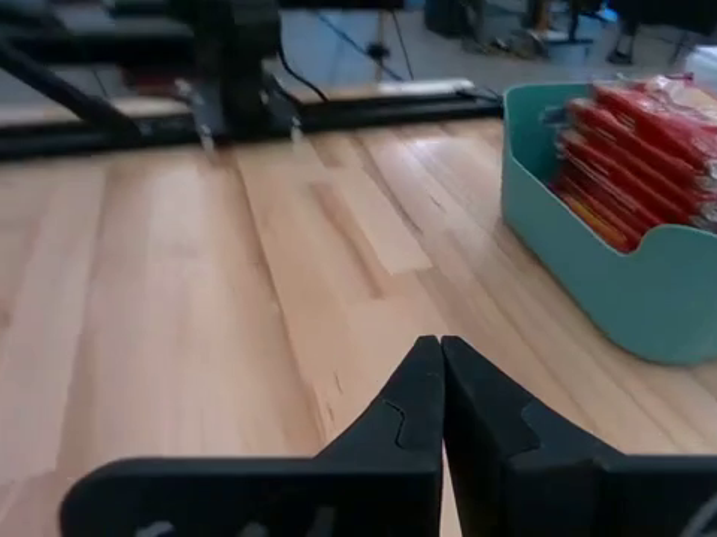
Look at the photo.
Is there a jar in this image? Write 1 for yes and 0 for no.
0
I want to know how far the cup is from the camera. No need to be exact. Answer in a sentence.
I can't find the cup in this picture.
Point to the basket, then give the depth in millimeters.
(671, 299), 286mm
